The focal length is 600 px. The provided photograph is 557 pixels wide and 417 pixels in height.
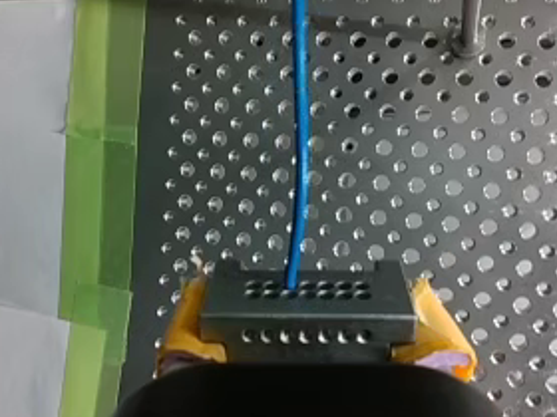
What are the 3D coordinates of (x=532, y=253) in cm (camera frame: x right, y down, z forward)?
(13.6, 2.4, 31.8)

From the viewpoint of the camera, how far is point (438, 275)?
0.331m

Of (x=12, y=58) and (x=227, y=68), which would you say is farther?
(x=12, y=58)

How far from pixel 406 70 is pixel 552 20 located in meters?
0.078

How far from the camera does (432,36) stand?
33.2cm

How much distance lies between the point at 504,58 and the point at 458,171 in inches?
2.55

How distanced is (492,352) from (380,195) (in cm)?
10.5

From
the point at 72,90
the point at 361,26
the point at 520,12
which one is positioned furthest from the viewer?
the point at 72,90

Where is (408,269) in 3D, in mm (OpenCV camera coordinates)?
(74, 34, 337)

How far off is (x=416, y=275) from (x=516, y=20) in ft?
0.484

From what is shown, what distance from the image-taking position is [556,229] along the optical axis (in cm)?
31.4

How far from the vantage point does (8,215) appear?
0.409 metres

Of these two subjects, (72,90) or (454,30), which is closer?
(454,30)

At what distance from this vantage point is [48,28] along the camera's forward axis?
0.399 meters

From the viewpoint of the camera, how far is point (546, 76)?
31.6 cm

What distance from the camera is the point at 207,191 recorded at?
1.209 feet

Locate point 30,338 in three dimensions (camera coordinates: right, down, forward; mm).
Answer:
(-165, 87, 407)

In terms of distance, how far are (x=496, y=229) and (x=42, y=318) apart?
0.293 metres

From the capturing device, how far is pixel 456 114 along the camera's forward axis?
32.8 cm

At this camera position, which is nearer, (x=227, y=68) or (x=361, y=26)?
(x=361, y=26)

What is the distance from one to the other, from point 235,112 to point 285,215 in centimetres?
6.9

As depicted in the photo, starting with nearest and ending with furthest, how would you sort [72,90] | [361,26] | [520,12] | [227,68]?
[520,12], [361,26], [227,68], [72,90]

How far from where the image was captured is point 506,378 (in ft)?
1.059
